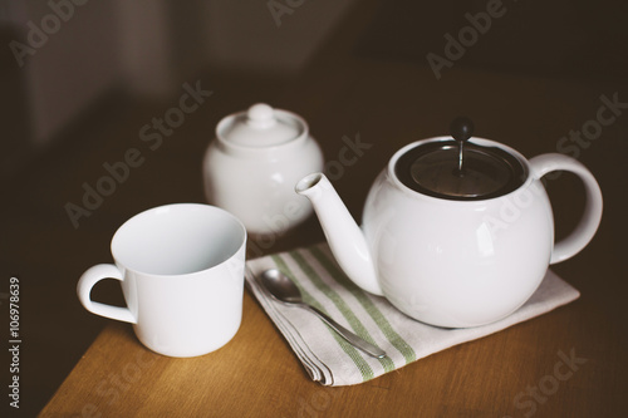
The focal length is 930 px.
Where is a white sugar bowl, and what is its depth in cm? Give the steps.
Pixel: (261, 168)
Endpoints: (261, 103), (261, 234)
Size in pixels = 234 - 103 = 131 px
Real size ~ 10.8 cm
Distance from the camera = focal length * real size / size in pixels = 930 * 10.8 / 131 = 76.7 cm
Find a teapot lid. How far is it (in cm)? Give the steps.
Pixel: (460, 167)
Endpoints: (396, 163), (525, 171)
Size in pixels = sqrt((525 - 396)**2 + (171 - 163)**2) = 129 px
Real size ~ 9.2 cm
Distance from the camera = focal length * real size / size in pixels = 930 * 9.2 / 129 = 66.3 cm
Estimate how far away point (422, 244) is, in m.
0.636
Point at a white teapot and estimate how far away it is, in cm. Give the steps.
Pixel: (454, 229)
Endpoints: (325, 236), (599, 216)
Size in pixels = sqrt((599 - 325)**2 + (236 - 216)**2) = 275 px
Real size ~ 19.2 cm
Distance from the camera = focal length * real size / size in pixels = 930 * 19.2 / 275 = 64.9 cm
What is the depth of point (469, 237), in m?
0.629
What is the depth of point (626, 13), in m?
0.964
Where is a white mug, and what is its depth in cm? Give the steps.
Pixel: (176, 278)
Endpoints: (126, 321), (240, 222)
Size in pixels = sqrt((240 - 126)**2 + (321 - 222)**2) = 151 px
Real size ~ 10.8 cm
Distance from the camera = focal length * real size / size in pixels = 930 * 10.8 / 151 = 66.5 cm
